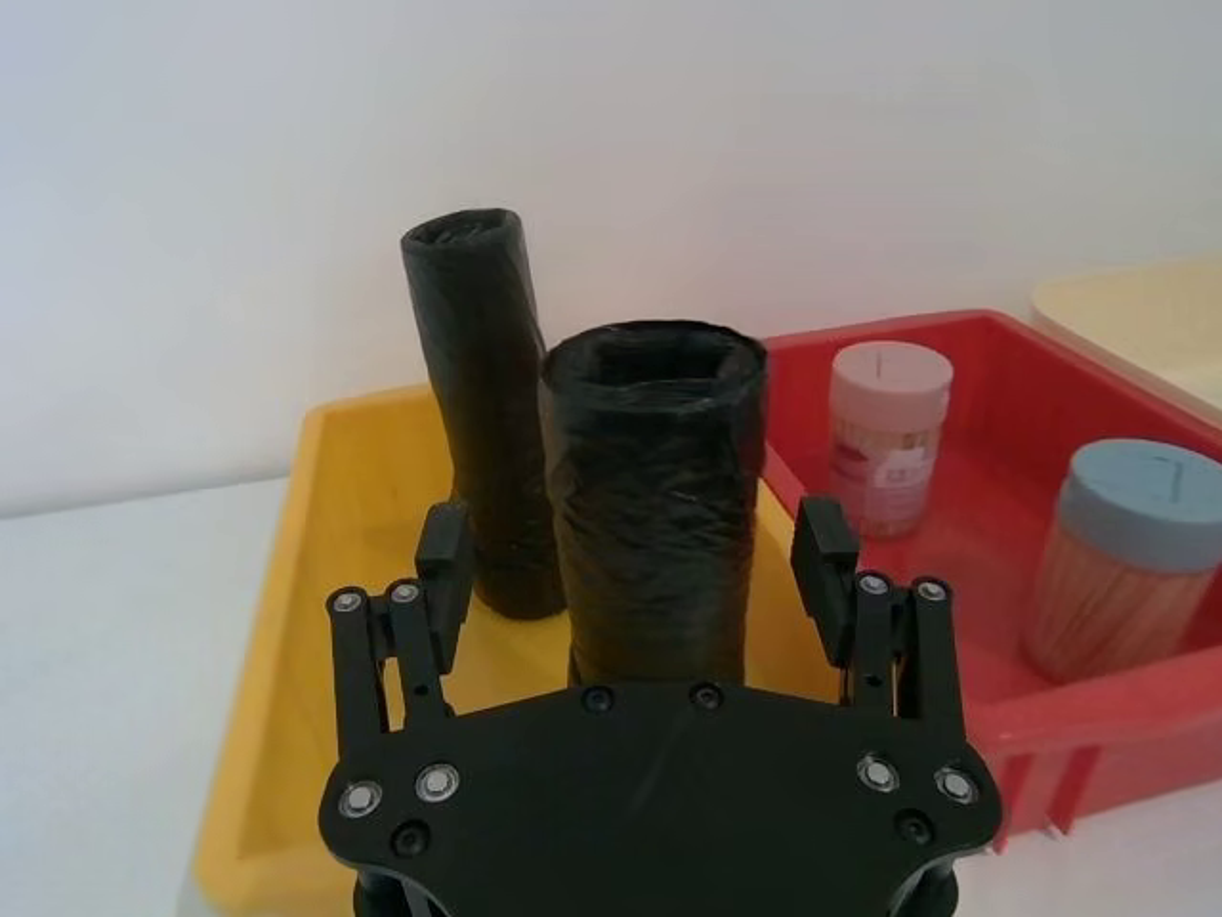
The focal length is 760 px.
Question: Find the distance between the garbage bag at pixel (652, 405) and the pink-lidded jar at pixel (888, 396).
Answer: 20.9 centimeters

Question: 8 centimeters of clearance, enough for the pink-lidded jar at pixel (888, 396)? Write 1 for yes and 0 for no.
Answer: 1

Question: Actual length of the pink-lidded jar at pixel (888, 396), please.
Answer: 8.8 centimeters

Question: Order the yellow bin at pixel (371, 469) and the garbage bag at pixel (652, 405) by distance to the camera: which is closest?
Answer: The garbage bag

